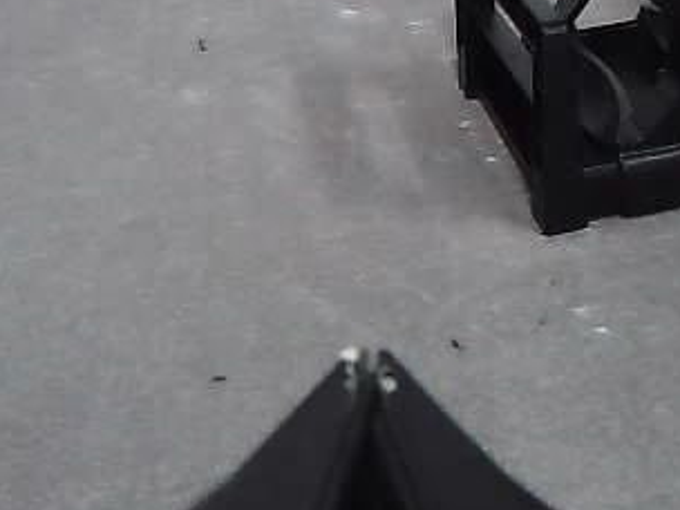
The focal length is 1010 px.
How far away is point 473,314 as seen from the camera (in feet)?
1.058

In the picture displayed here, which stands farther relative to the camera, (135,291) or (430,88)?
(430,88)

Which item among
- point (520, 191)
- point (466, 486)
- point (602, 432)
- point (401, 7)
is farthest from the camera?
point (401, 7)

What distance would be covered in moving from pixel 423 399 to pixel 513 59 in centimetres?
27.9

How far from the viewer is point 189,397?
0.306 m

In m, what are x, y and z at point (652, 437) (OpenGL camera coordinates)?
(0.084, -0.049, -0.275)

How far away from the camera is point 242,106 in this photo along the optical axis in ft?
1.477

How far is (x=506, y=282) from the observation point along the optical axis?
0.333 meters

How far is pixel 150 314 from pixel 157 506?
0.081 metres

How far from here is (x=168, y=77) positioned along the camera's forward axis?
481 mm

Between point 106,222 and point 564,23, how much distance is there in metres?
0.185

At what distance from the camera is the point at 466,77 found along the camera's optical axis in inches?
17.00

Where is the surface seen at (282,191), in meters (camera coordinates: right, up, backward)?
(-0.022, 0.025, -0.390)

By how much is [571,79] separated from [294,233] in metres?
0.113

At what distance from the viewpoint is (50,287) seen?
1.170 feet

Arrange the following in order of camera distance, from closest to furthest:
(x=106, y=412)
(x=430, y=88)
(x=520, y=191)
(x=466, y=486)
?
(x=466, y=486) < (x=106, y=412) < (x=520, y=191) < (x=430, y=88)

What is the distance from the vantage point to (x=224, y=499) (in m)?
0.093

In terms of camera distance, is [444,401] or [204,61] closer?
[444,401]

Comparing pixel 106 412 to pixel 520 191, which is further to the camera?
pixel 520 191

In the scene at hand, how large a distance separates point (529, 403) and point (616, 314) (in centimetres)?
4.7

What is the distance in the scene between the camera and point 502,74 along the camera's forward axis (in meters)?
0.388

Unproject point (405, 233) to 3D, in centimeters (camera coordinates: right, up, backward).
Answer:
(2.3, 0.8, -36.0)

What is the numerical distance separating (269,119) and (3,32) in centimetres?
19.4
